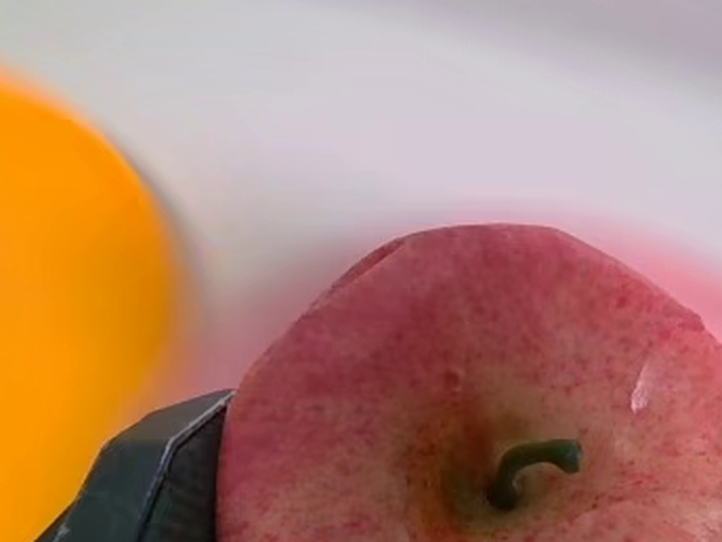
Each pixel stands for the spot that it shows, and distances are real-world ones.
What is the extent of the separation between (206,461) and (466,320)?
0.098ft

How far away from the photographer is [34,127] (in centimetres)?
26.2

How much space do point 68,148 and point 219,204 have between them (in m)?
0.047

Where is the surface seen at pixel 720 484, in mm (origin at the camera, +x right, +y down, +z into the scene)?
(33, 19, 73)

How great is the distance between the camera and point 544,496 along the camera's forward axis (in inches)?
2.99

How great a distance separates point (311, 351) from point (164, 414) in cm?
1.6

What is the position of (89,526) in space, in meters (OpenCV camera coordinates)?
(-0.022, 0.020, 0.066)

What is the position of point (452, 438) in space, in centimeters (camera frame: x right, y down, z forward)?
(0.9, 1.6, 8.1)

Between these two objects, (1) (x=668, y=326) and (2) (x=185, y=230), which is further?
(2) (x=185, y=230)

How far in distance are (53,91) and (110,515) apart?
0.257 meters

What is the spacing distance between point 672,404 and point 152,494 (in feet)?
0.161

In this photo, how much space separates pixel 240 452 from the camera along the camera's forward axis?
80mm

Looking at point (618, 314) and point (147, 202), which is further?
point (147, 202)

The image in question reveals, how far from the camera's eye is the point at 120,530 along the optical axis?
0.211 ft

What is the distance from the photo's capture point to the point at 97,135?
25.5cm

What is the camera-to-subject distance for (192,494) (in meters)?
0.075

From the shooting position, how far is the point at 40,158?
0.846 ft

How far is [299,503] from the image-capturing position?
0.246 ft

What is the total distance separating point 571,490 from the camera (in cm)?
7.5

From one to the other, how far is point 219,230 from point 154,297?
0.125ft

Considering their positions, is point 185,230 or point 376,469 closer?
point 376,469
